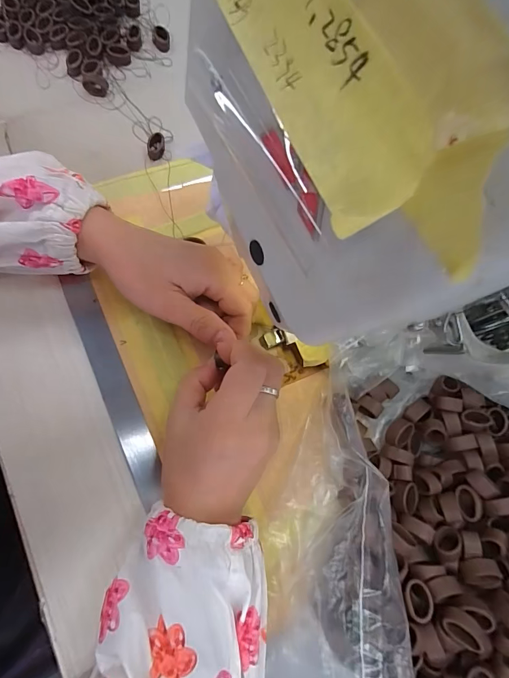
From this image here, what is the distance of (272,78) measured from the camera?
89 mm

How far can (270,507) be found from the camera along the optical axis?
10.22 inches

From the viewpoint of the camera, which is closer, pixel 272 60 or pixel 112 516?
pixel 272 60

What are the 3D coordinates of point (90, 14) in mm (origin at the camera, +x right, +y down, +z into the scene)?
(-158, -303, 323)

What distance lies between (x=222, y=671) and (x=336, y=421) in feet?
0.503

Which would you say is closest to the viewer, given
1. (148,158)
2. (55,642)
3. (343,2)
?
(343,2)

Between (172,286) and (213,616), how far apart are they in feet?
0.603

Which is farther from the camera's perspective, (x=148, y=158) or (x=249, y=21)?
(x=148, y=158)

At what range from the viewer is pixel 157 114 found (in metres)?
0.322

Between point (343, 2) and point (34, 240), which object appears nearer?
point (343, 2)

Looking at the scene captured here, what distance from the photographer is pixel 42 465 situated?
23.2cm

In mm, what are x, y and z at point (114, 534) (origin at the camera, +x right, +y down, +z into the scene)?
(-97, 133, 234)

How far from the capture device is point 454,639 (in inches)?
8.84

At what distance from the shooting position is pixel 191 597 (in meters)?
0.184

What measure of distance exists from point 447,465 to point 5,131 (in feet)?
1.422

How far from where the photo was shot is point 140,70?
13.00 inches

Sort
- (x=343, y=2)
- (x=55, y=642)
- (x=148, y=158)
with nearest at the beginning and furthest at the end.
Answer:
(x=343, y=2) → (x=55, y=642) → (x=148, y=158)

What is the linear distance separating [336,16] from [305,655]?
29.1cm

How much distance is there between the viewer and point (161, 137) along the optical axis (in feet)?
1.012

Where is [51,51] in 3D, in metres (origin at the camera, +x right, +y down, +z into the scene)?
(-0.191, -0.265, 0.313)

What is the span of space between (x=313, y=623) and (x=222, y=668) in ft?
0.210

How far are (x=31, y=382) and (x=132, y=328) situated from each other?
0.083 meters

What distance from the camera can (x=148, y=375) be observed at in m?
0.260
